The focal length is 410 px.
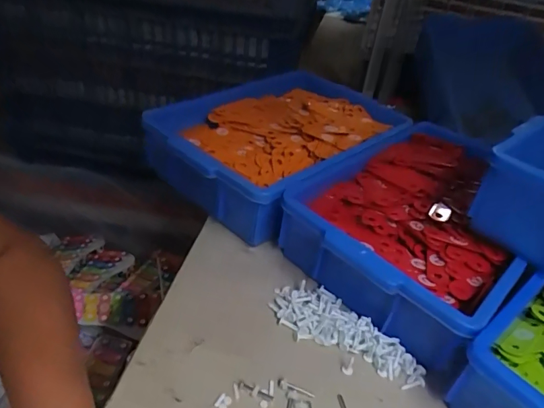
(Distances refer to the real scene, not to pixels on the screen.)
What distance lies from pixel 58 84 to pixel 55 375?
0.98 metres

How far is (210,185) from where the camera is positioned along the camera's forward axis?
502 millimetres

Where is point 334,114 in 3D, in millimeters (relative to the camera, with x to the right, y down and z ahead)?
(102, -144, 667)

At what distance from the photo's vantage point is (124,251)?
110.3 cm

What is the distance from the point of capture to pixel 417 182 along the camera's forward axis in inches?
21.18

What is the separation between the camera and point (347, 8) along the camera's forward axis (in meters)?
1.11

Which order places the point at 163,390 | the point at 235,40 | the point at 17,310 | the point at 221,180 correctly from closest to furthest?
the point at 17,310 < the point at 163,390 < the point at 221,180 < the point at 235,40

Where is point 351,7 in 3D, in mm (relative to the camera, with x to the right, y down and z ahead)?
(215, -530, 1114)

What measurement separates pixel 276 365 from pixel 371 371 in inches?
3.89

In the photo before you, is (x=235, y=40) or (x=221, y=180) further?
(x=235, y=40)

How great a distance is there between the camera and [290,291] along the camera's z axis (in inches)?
18.62

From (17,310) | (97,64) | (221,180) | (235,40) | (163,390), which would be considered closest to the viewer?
(17,310)

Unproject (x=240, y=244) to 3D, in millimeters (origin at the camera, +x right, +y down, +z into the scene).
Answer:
(-41, 52, 535)

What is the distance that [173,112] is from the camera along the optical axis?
1.860 feet

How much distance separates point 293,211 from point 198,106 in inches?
9.88

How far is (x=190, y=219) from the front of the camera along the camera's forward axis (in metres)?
1.07

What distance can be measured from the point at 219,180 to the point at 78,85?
2.536 ft

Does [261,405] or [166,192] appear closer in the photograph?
[261,405]

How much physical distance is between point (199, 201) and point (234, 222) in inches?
2.35

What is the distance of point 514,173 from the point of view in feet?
1.30

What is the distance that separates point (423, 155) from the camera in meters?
0.58

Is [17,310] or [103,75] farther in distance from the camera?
[103,75]

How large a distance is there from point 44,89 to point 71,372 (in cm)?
92.5
